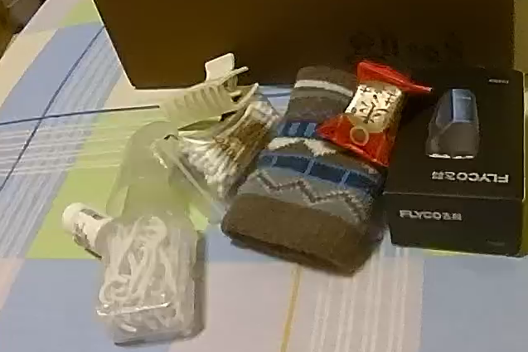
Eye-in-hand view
<question>Would the red candy wrapper at (x=369, y=124) need to be nudged right or left to be horizontally centred in the image?</question>
<answer>left</answer>
<question>For grasp planning: is the width of the black FLYCO box at (x=456, y=165) more than 2in?</question>
<answer>yes</answer>
<question>The patterned knit sock at (x=304, y=202) is the target. Which way does the black FLYCO box at (x=456, y=165) have to move in the image to reach it, right or left?</question>
<answer>left</answer>
